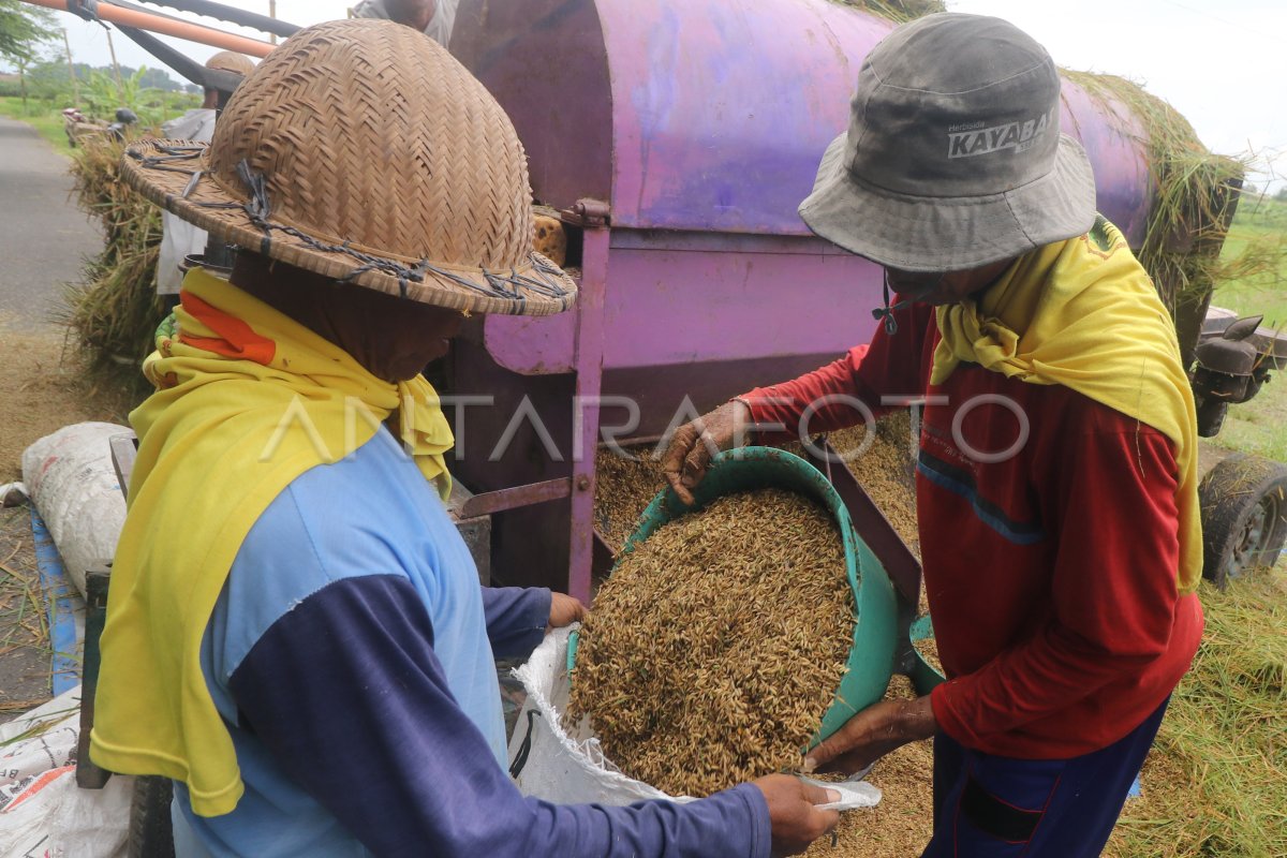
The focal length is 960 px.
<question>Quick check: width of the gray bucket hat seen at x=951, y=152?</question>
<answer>Best guess: 27.8 centimeters.</answer>
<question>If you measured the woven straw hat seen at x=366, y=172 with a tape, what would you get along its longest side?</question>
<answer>36.2 centimeters or so.</answer>
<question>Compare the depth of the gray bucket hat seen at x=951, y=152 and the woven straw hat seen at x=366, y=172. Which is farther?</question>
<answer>The gray bucket hat is deeper.</answer>
